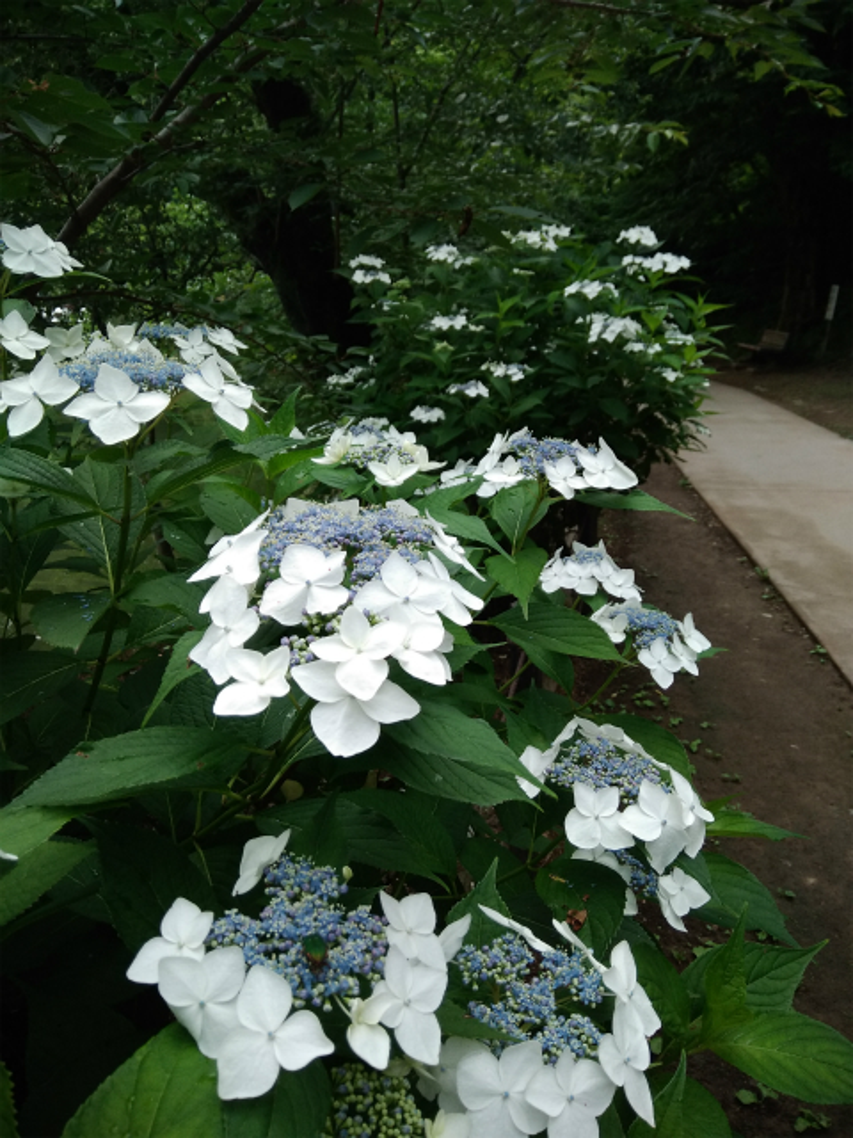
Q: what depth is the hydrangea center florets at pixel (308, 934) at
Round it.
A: Estimated at 50cm.
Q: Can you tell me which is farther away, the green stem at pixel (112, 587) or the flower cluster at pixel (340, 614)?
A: The green stem is deeper.
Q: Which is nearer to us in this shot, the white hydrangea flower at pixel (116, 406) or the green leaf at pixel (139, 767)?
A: Going with the green leaf.
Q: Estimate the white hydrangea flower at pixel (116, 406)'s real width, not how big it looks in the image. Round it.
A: I'd say 6cm.
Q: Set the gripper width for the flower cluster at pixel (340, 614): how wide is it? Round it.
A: Close to 14cm.
